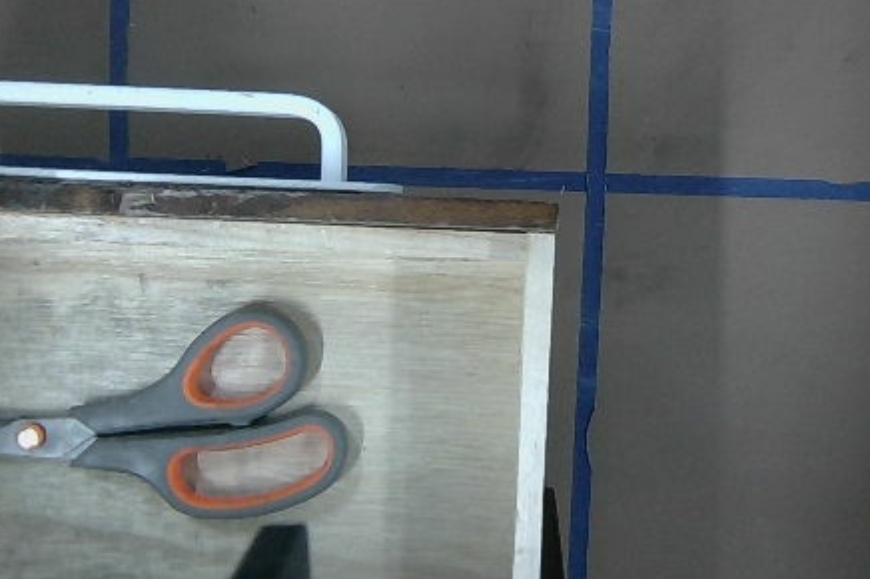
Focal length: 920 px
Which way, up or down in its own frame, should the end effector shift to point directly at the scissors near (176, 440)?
Go down.
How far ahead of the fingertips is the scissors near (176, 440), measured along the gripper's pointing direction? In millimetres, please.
About 194 millimetres.
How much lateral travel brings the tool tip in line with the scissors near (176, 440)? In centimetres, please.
Estimate: 14.5 centimetres to the left.
